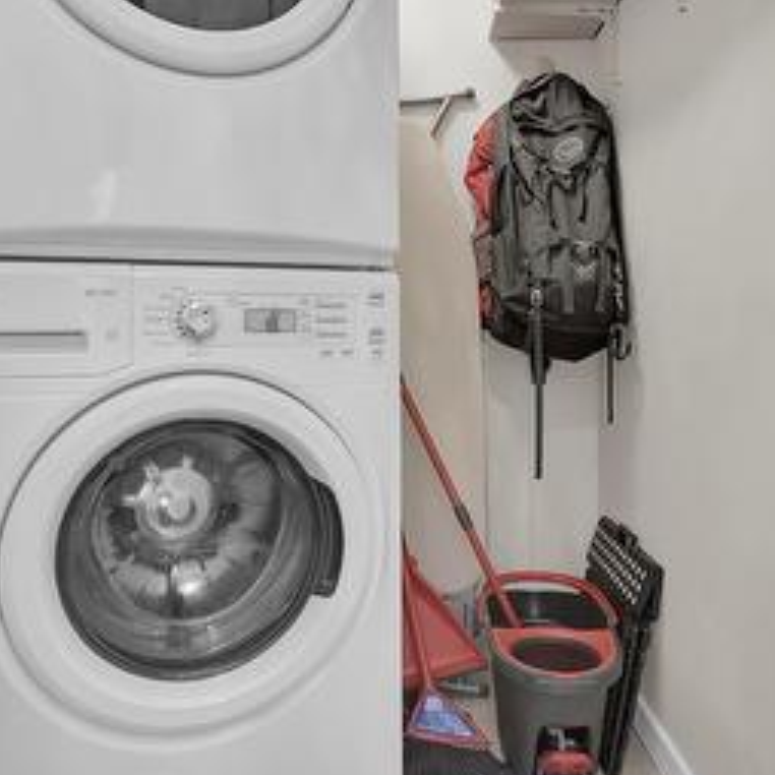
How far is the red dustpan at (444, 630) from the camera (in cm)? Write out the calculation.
Edges: (405, 545), (407, 692)
Real span ≈ 36.8 cm
Apparent span = √((407 − 405)² + (692 − 545)²) = 147 px
Focal length ≈ 640 px
Distance = focal length × real span / apparent span = 640 × 36.8 / 147 = 160.2 cm
